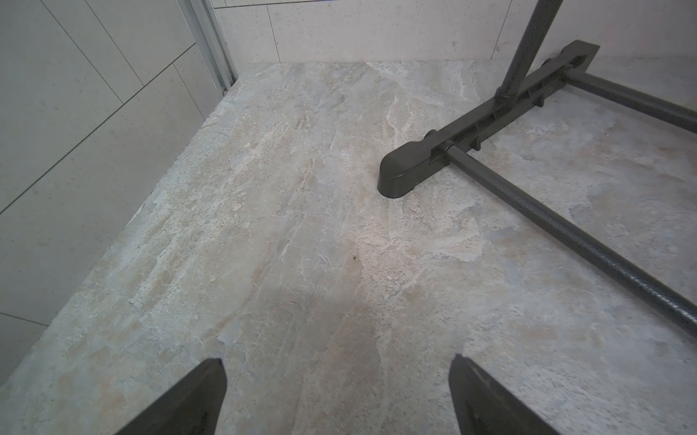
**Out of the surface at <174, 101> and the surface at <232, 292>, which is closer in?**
The surface at <232, 292>

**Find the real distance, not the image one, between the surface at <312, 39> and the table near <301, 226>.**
About 0.304 metres

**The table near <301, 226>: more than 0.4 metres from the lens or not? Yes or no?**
No

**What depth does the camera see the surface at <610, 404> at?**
About 0.128 metres

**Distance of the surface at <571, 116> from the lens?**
About 0.249 metres

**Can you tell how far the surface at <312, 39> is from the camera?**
About 0.361 metres

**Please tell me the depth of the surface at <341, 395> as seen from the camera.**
About 0.141 metres

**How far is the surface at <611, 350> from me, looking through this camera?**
About 0.140 metres

